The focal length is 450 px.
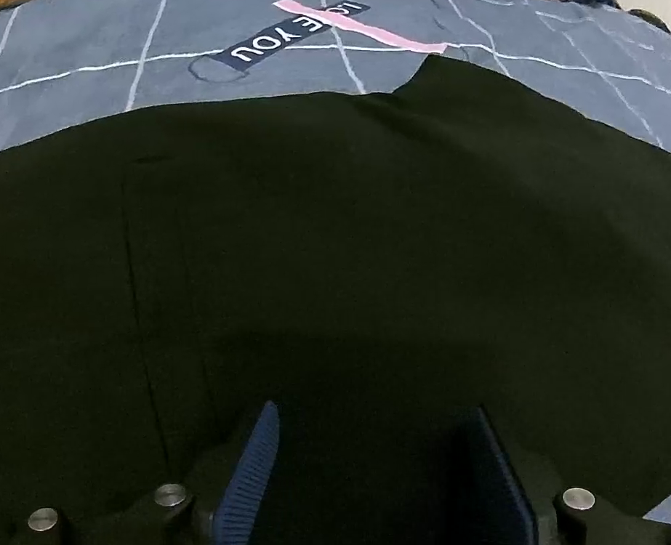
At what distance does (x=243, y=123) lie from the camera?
15.1 cm

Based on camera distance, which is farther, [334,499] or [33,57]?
[33,57]

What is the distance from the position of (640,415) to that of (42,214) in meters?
0.210

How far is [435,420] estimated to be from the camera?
11.2 cm

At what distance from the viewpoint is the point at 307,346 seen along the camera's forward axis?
11.6 centimetres

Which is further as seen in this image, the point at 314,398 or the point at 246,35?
the point at 246,35

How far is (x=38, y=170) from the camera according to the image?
0.125 m

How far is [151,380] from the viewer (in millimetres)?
104

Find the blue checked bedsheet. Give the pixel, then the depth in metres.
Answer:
[81,49], 0.228 metres

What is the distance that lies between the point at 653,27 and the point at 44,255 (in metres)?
0.864

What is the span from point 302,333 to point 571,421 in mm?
87

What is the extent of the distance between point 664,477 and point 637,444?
20 mm

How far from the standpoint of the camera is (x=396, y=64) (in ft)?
0.825

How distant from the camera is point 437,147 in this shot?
164 millimetres

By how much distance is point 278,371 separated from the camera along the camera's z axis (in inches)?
4.41

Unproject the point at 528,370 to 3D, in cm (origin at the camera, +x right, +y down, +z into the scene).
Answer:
(5.8, 3.0, 12.4)

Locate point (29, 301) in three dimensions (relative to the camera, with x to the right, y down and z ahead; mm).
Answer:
(-87, 7, 105)

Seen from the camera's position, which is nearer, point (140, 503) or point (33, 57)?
point (140, 503)
